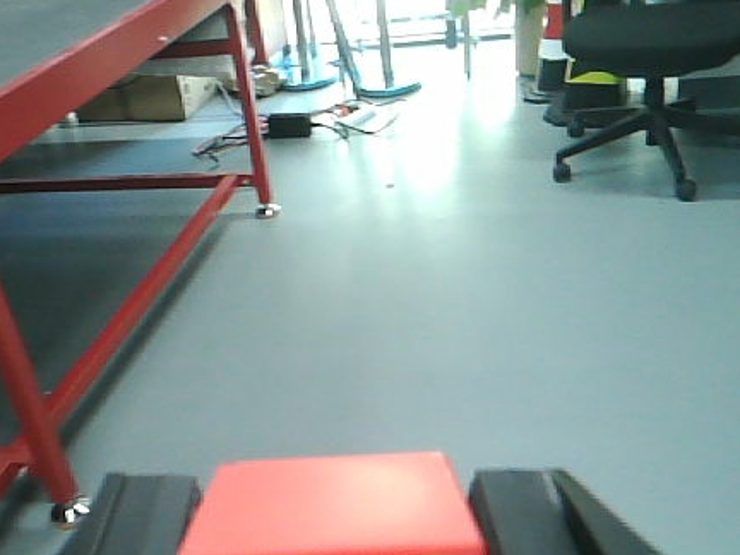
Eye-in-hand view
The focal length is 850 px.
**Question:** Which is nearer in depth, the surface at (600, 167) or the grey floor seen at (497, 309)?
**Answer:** the grey floor seen at (497, 309)

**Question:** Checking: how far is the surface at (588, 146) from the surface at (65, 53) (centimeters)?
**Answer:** around 163.2 centimeters

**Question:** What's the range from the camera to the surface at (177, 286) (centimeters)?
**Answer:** around 232.2 centimeters

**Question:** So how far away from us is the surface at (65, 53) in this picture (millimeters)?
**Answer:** around 1541 millimeters

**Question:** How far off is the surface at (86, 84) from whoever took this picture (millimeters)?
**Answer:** around 1584 millimeters

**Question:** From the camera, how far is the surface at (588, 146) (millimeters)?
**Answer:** around 2625 millimeters

